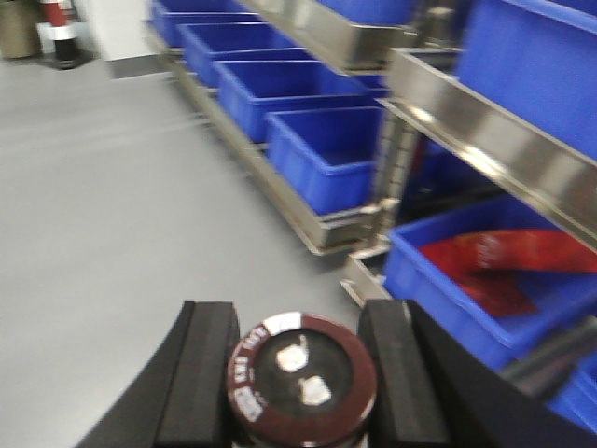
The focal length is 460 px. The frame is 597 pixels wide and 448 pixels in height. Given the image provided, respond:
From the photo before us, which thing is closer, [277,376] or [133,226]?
[277,376]

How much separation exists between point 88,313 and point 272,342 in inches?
57.66

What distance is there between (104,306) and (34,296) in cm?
22.4

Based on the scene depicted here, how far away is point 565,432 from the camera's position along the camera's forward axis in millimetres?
74

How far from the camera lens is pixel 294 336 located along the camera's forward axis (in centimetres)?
10.8

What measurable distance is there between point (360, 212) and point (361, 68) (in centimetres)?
41.3

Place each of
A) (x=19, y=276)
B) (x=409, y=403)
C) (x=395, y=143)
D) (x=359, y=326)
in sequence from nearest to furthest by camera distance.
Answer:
(x=409, y=403)
(x=359, y=326)
(x=395, y=143)
(x=19, y=276)

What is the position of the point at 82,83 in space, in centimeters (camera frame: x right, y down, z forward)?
(-120.6, -70.3, 260.5)

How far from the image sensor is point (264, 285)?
4.873 feet

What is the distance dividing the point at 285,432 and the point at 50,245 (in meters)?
1.747

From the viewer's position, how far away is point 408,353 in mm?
105

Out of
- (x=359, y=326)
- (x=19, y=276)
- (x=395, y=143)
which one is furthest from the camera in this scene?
(x=19, y=276)

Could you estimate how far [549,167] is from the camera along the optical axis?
0.654 m

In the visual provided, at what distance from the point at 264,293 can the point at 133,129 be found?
123.9 cm

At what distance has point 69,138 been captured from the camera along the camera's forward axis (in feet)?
7.092

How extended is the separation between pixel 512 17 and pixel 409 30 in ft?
1.329

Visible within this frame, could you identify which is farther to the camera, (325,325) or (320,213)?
(320,213)

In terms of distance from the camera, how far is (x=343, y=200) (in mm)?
1288

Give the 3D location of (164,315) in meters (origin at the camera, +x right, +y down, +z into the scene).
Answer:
(-0.398, 0.317, 1.384)

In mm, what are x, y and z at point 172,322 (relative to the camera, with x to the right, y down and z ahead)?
(-367, 332, 1353)

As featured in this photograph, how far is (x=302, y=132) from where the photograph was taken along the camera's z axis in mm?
1511

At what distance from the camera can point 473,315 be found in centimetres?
90.7

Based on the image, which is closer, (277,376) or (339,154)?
(277,376)
